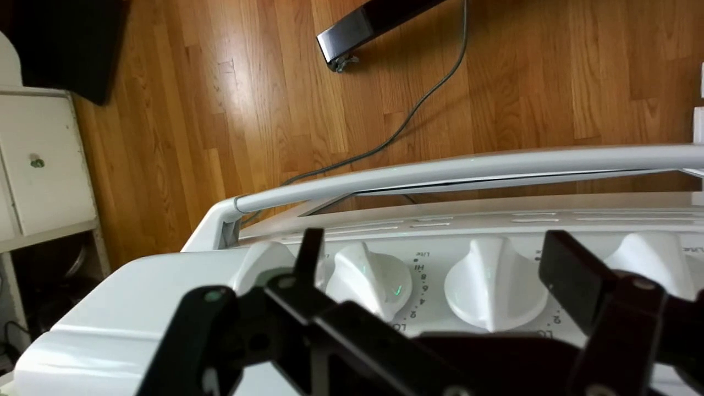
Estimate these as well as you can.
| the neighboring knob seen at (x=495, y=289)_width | 2 inches |
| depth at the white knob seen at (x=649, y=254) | 7 inches |
